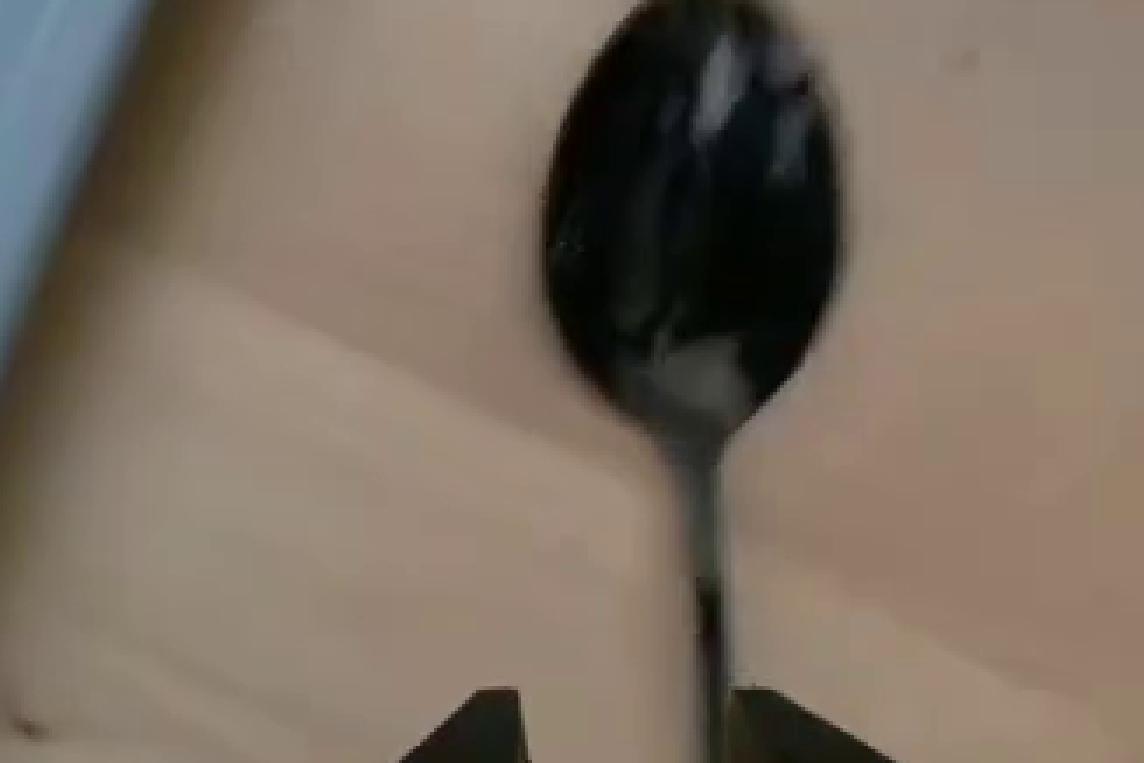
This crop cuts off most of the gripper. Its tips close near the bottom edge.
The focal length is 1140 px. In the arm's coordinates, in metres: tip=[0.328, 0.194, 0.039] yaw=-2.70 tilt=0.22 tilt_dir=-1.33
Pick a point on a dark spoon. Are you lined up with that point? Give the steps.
Dark spoon: pixel (690, 204)
Where the gripper would land: (597, 623)
Gap right in the image ~ 0.011 m
Gap up in the image ~ 0.054 m
Image right, in the arm's axes = (cos(yaw), sin(yaw)) = (cos(-2.70), sin(-2.70)) = (-0.904, -0.427)
Image up, in the arm's axes = (-sin(yaw), cos(yaw)) = (0.427, -0.904)
Move = gap right * image right + gap up * image up = 0.011 * (-0.904, -0.427) + 0.054 * (0.427, -0.904) = (0.013, -0.054) m
New position = tip + move = (0.328, 0.194) + (0.013, -0.054) = (0.341, 0.140) m
Distance to move = sqrt(0.013**2 + (-0.054)**2) = 0.056 m
Lined up (within 0.02 m)? 0.056 >= 0.02, so no
